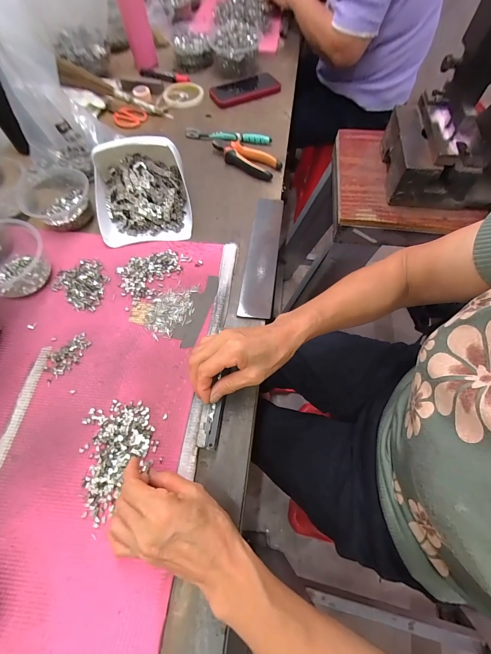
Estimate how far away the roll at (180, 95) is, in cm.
69.1
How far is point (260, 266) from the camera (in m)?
0.461
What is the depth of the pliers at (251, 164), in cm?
56.8
